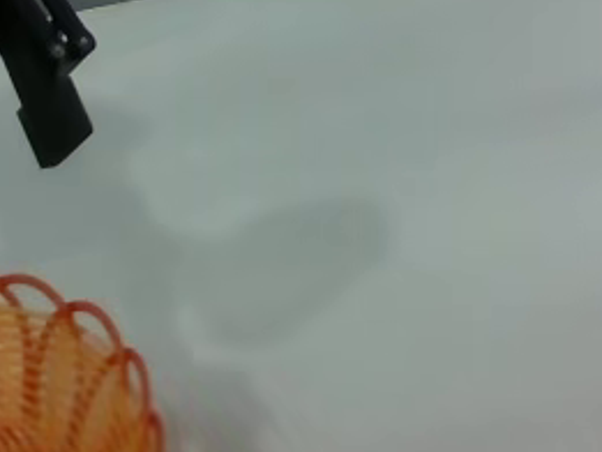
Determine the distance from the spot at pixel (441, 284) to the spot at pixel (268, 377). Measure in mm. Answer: 87 millimetres
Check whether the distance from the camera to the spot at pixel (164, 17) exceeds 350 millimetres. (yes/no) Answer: Yes
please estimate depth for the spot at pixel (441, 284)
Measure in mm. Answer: 555 millimetres
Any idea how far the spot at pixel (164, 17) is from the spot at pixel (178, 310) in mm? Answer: 267 millimetres
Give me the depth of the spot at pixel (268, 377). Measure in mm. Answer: 510 millimetres
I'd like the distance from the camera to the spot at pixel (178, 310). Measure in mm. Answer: 543 millimetres
